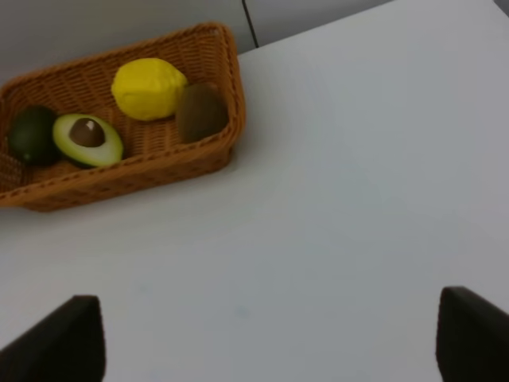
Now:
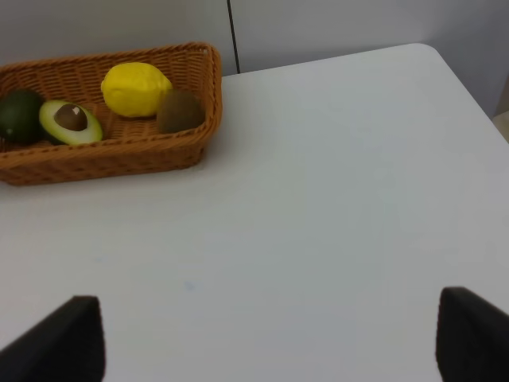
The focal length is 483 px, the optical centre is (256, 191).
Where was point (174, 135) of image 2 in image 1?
[198, 144]
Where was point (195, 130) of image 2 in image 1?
[219, 135]
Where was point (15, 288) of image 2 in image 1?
hidden
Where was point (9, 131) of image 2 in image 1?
[27, 156]
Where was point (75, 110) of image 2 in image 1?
[90, 124]
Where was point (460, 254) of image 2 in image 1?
out of view
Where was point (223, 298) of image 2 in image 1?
[276, 318]
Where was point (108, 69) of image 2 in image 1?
[116, 69]
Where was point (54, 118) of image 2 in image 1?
[69, 136]
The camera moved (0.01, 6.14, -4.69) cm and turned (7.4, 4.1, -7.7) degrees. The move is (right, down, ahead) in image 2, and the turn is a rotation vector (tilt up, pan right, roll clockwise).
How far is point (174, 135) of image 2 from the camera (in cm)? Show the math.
In image 1: (198, 144)
Lens distortion: small
With the camera's turn undone = (198, 144) rotated by (-7.4, -4.1, 7.7) degrees = (166, 196)
Parallax in y = 196 − 135 = 61 px
Pixels from centre = 196 − 191 = 5 px
Depth = (focal length × move down − pixels from centre × move ahead) ÷ parallax = (483 × 6.14 − 5 × (-4.69)) ÷ 61 = (2965.62 − (-23.45)) ÷ 61 = 2989.07 ÷ 61 = 49.0 cm
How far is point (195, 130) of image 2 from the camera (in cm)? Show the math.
In image 1: (219, 135)
Lens distortion: small
With the camera's turn undone = (219, 135) rotated by (-7.4, -4.1, 7.7) degrees = (188, 191)
Parallax in y = 191 − 130 = 61 px
Pixels from centre = 191 − 191 = 0 px
Depth = (focal length × move down − pixels from centre × move ahead) ÷ parallax = (483 × 6.14 − 0 × (-4.69)) ÷ 61 = (2965.62 − 0) ÷ 61 = 2965.62 ÷ 61 = 48.6 cm
